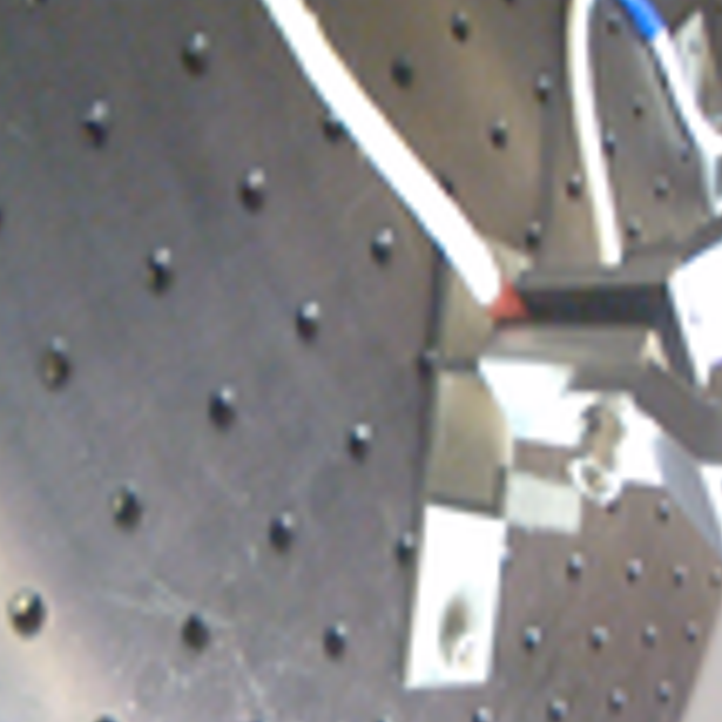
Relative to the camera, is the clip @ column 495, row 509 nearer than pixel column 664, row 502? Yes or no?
Yes
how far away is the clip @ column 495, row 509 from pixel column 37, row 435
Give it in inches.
Approximately 3.7 in
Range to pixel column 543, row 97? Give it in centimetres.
Approximately 20.4 cm
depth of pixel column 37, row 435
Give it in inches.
Approximately 4.6 in
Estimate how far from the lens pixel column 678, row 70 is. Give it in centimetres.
Approximately 24.2 cm
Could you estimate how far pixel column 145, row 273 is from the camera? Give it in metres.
Approximately 0.131 m
